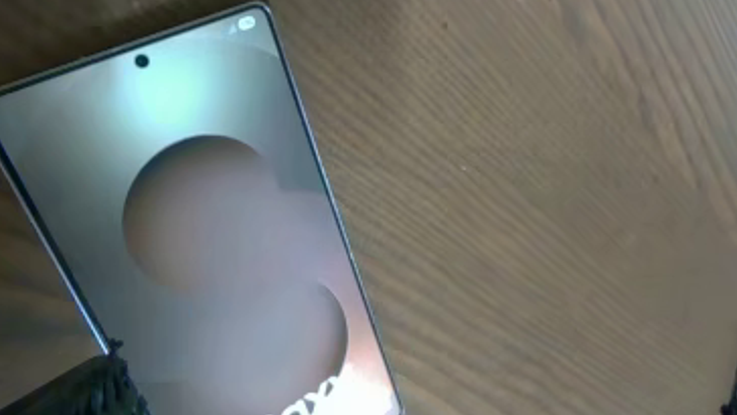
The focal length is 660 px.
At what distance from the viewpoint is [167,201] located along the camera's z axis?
0.185 metres

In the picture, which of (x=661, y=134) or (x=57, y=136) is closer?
(x=57, y=136)

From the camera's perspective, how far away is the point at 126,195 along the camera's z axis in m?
0.178

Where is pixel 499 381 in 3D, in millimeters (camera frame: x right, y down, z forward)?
(61, 80, 305)

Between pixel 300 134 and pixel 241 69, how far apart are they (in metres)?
0.027

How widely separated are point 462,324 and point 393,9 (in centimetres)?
13.5

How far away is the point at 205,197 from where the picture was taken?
190 millimetres

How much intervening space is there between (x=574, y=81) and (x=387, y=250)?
12.4 centimetres

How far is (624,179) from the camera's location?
0.338 metres

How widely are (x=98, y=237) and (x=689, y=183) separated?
0.335 metres

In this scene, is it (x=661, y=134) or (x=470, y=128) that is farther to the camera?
(x=661, y=134)

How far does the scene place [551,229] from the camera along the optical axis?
30.8 cm

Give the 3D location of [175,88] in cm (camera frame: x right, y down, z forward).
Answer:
(-5.0, -3.2, 17.9)

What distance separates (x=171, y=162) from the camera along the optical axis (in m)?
0.183

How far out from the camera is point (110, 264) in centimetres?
18.0

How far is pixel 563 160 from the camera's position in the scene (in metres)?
0.303

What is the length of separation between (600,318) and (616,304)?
0.016m

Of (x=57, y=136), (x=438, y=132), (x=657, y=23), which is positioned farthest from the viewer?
(x=657, y=23)

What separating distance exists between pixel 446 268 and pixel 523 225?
1.91 inches

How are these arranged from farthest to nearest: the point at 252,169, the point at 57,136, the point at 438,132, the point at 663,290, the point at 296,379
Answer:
1. the point at 663,290
2. the point at 438,132
3. the point at 296,379
4. the point at 252,169
5. the point at 57,136

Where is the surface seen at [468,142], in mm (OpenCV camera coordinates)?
(41, -26, 262)

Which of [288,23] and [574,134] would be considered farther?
[574,134]

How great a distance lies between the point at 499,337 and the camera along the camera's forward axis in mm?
298
